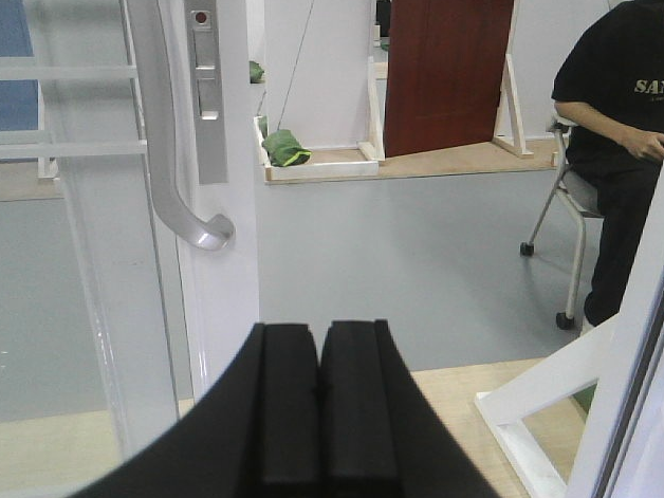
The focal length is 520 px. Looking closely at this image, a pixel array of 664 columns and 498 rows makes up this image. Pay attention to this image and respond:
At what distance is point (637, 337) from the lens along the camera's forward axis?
2.396ft

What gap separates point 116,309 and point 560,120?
156.3 cm

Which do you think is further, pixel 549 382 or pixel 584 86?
pixel 584 86

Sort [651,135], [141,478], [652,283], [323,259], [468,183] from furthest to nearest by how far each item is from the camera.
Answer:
[468,183] → [323,259] → [651,135] → [652,283] → [141,478]

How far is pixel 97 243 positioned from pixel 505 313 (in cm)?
148.8

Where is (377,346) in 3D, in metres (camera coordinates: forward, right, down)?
(0.102, 0.009, 0.019)

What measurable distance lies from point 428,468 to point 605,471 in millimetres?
899

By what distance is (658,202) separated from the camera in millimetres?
664

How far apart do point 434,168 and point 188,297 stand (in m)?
2.567

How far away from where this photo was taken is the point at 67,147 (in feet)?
1.514

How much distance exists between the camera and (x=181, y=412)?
2.084 feet

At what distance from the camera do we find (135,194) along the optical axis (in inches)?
19.79

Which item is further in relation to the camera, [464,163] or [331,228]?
[464,163]

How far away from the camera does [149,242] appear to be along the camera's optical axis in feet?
1.739

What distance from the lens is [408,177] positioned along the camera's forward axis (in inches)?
112.17

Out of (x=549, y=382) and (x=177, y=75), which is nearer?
(x=177, y=75)

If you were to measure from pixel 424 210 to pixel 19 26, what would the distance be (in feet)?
7.089

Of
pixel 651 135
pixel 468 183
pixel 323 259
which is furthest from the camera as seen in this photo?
pixel 468 183

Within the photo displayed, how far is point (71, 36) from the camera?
0.434 meters

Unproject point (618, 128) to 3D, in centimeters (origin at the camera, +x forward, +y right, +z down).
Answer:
(148.7, 80.6, -34.1)

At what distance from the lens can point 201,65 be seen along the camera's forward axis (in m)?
0.450

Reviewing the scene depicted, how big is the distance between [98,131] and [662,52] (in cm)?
156.0

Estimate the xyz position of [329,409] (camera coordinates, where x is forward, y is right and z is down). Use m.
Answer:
(0.087, 0.000, 0.026)
